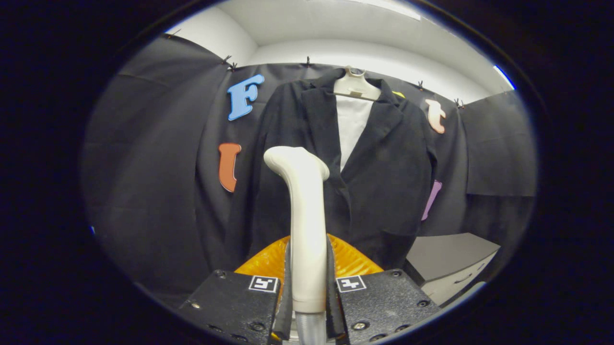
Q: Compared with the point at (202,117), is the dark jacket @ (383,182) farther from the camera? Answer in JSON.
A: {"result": false}
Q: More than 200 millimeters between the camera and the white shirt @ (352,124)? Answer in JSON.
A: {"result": true}
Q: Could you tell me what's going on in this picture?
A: A gripper holds a white, curved-headed handheld tool in front of a piece of clothing on a hanger, with colourful letters hung around it.
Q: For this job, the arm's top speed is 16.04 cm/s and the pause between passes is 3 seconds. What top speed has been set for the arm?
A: 16.04 cm/s
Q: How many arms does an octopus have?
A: Eight arms
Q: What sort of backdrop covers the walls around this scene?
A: Black fabric curtains
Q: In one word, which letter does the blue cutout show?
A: F
